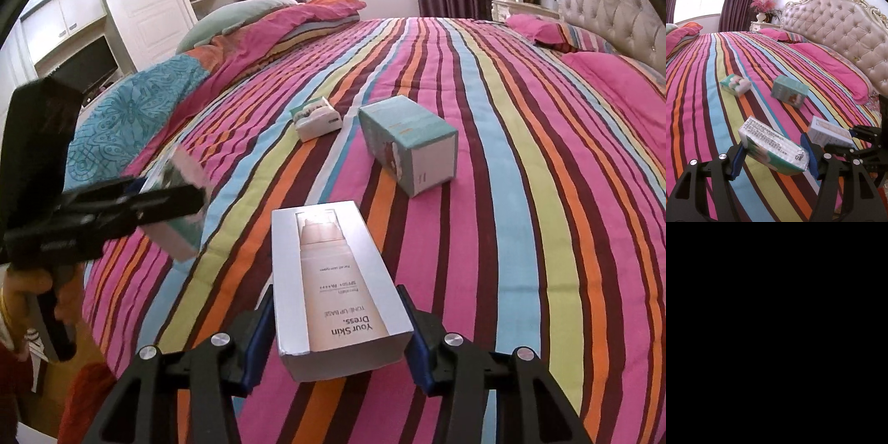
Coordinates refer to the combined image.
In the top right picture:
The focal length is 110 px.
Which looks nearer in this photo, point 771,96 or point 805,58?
point 771,96

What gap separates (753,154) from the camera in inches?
3.82

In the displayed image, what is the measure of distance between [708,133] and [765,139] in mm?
141

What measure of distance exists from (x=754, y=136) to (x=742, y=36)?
103.2 centimetres

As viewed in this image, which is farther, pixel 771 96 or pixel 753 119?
pixel 771 96

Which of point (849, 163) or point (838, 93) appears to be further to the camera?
point (838, 93)

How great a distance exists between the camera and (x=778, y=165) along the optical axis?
88 millimetres

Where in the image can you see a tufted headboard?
[852, 34]

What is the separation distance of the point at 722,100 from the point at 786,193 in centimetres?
23.3

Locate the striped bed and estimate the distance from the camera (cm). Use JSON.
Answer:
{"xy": [698, 95], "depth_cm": 20.8}

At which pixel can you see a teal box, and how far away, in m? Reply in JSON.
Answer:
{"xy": [789, 91], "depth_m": 0.239}

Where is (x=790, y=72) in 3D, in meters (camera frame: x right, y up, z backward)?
(0.054, 0.153, -0.397)

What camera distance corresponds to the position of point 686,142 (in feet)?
0.44

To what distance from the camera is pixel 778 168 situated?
0.09 m

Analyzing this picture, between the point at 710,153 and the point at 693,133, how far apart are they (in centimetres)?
5.6

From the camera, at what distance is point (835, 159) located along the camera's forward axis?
0.07 metres

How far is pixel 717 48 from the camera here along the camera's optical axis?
1.435ft

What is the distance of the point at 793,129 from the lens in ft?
0.72

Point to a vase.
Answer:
(763, 19)

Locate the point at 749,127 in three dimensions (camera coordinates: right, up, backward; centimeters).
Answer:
(-2.4, -1.4, -9.0)

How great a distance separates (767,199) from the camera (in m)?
0.12
